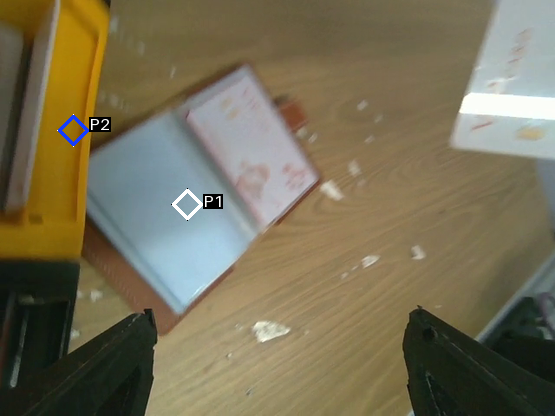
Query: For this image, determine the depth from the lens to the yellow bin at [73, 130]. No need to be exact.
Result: 6 inches.
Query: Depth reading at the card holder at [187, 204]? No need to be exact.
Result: 8 inches.
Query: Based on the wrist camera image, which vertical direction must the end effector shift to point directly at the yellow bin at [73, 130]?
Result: Up.
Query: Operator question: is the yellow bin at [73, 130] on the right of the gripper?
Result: No.
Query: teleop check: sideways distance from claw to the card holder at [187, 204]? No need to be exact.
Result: Left by 2 inches.
